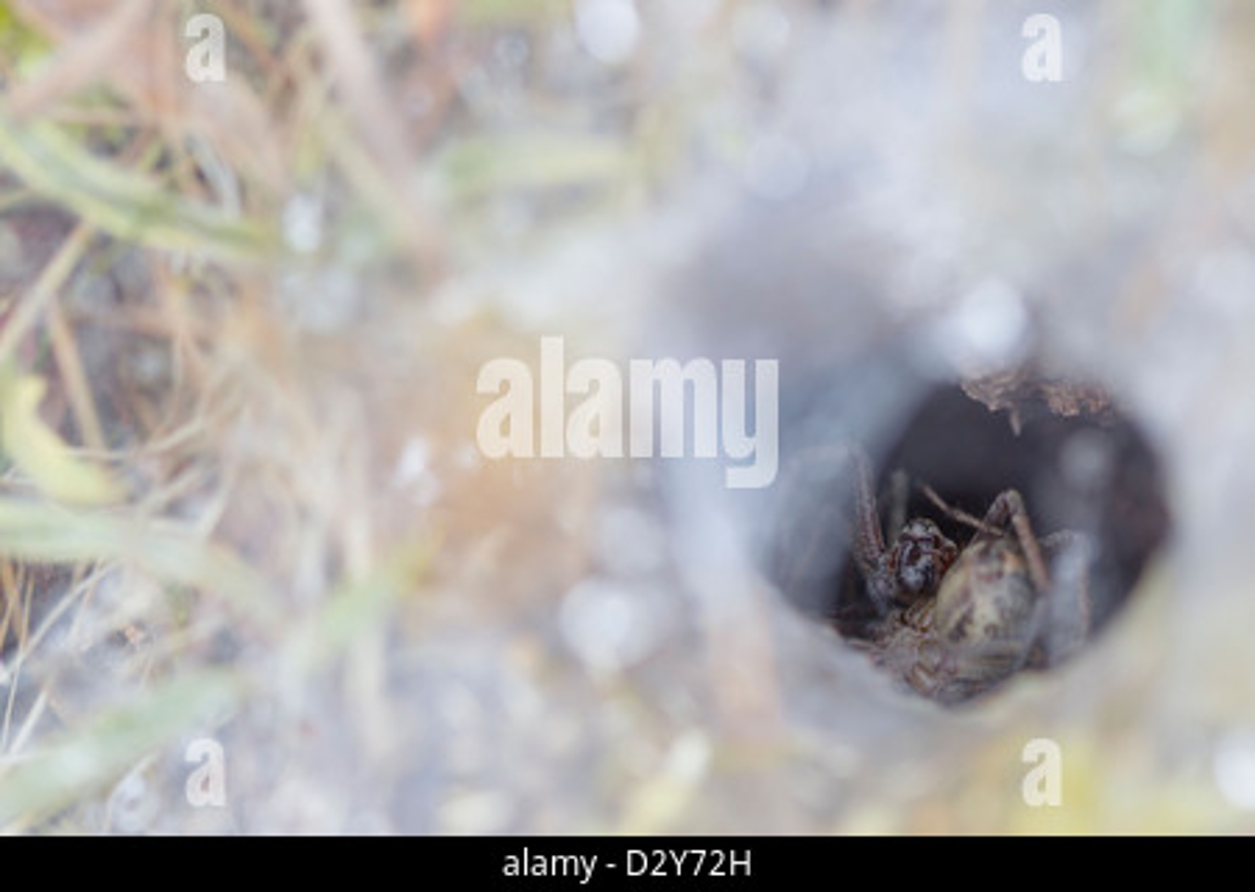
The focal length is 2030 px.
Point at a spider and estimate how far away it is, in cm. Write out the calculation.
Pixel: (966, 592)
Edges: (854, 561), (1089, 625)
Span in pixels = sqrt((1089 - 854)**2 + (625 - 561)**2) = 244 px
True span ~ 1.3 cm
Distance from the camera = focal length * true span / span in pixels = 2030 * 1.3 / 244 = 10.8 cm
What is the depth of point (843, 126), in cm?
8.7
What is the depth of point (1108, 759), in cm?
8.4
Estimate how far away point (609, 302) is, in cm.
8.6
